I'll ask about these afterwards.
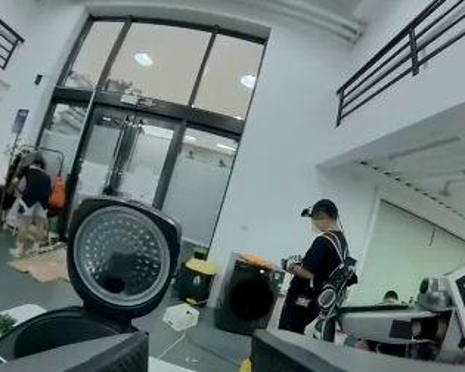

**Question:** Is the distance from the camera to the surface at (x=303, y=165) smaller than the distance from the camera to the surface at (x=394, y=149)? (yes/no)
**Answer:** No.

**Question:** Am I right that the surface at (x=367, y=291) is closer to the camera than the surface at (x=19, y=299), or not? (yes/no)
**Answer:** No.

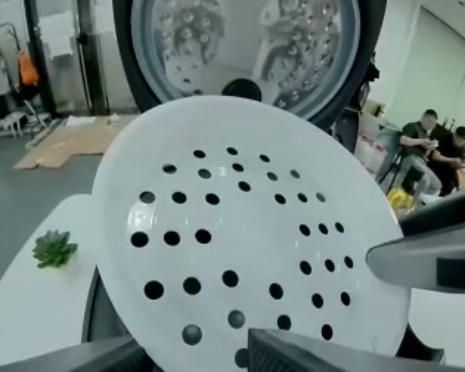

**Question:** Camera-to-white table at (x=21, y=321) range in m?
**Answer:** 0.2 m.

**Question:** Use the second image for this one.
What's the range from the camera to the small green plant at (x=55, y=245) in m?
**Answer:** 0.3 m.

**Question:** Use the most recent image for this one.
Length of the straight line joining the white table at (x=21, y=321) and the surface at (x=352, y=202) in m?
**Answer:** 0.5 m.

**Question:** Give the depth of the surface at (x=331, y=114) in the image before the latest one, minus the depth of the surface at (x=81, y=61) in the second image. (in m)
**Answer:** 1.1 m.

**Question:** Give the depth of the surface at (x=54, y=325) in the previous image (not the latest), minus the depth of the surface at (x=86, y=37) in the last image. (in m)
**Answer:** -1.9 m.

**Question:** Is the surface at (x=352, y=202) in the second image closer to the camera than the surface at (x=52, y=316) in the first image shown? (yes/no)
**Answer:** Yes.

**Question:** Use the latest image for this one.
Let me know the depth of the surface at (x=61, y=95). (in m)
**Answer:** 2.5 m.

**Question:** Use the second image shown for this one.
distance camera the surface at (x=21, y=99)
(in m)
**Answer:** 2.1 m.

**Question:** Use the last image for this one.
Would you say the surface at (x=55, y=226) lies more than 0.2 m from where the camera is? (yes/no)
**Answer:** Yes.

